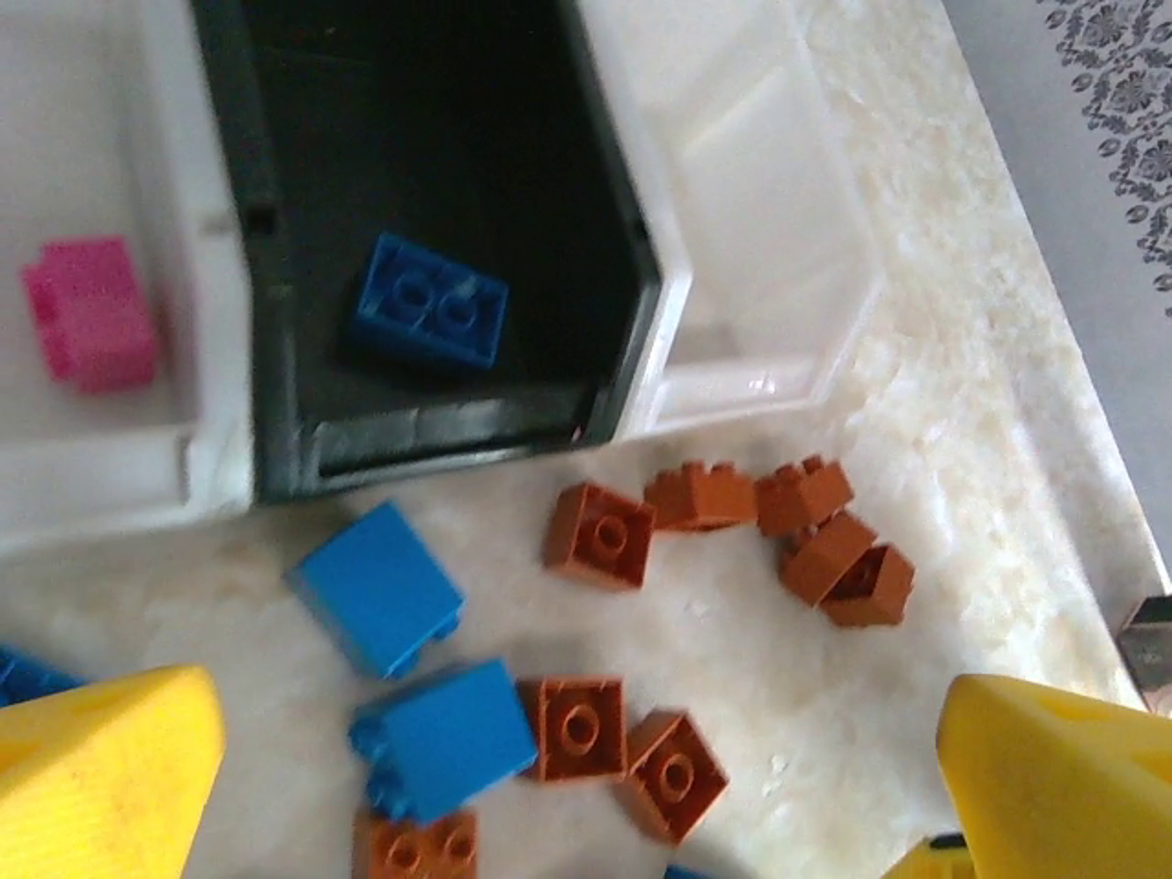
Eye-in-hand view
Input: How far away from the viewer does the white tray sit?
Output: 165 mm
Input: How far should the jaws open to grab the pink brick?
Output: 28 mm
Input: Report the depth value at the pink brick.
Output: 180 mm
